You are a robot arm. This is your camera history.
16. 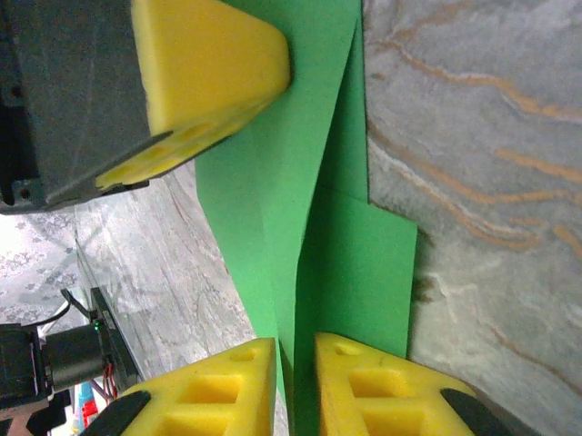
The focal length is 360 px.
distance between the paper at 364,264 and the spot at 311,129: 0.036 m
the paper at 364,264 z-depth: 0.082 m
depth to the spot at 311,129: 0.091 m
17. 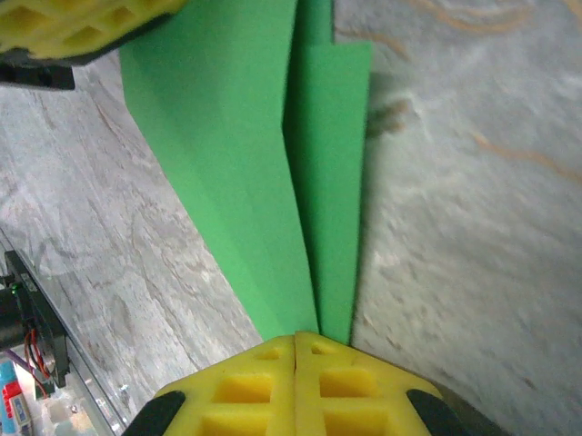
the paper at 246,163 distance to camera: 0.095 m
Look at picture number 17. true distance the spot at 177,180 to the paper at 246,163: 0.041 m
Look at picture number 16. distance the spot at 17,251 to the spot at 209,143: 0.665 m
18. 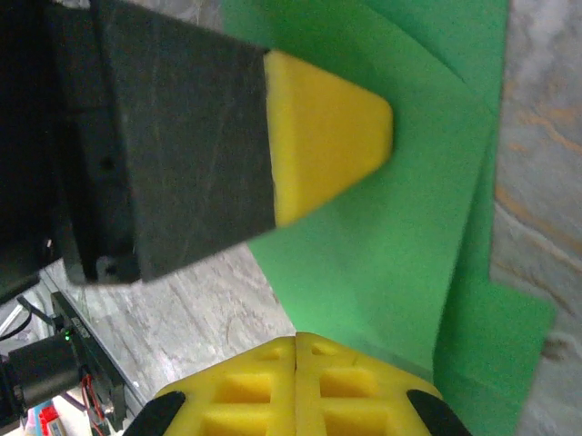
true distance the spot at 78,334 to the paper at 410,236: 0.412 m
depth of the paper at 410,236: 0.099 m
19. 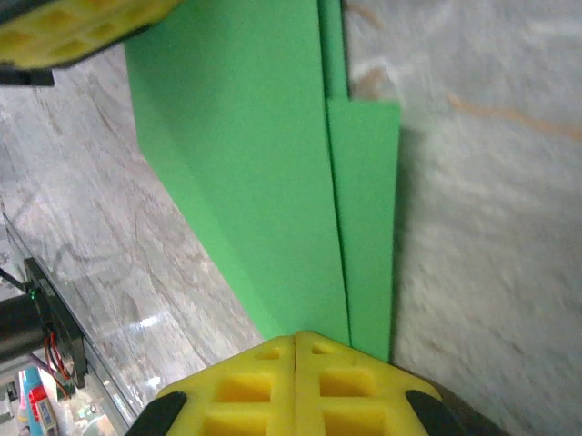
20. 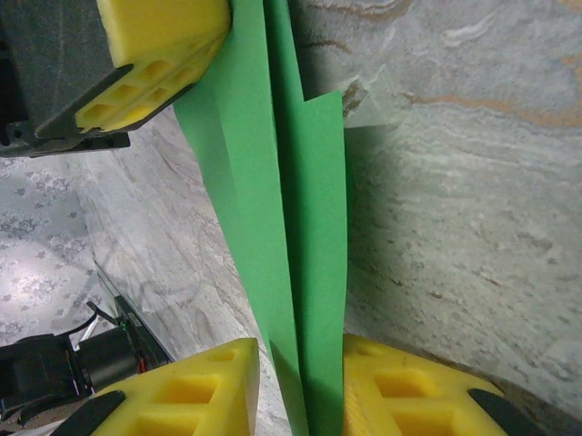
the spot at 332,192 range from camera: 0.082 m
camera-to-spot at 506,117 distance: 0.060 m
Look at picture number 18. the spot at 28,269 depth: 0.080 m
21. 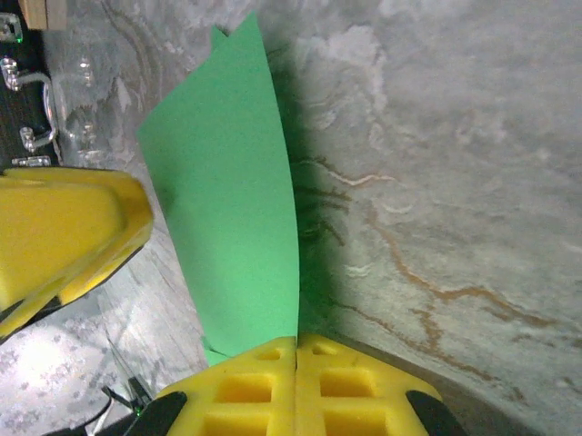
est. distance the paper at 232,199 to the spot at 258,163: 0.021 m
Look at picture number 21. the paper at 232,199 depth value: 0.112 m
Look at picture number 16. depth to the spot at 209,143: 0.118 m
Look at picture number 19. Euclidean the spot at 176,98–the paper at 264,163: 0.046 m
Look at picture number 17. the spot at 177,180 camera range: 0.125 m
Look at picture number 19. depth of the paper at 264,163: 0.089 m
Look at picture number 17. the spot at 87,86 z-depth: 0.171 m
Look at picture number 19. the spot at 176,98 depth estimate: 0.113 m
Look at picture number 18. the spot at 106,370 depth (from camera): 0.340 m
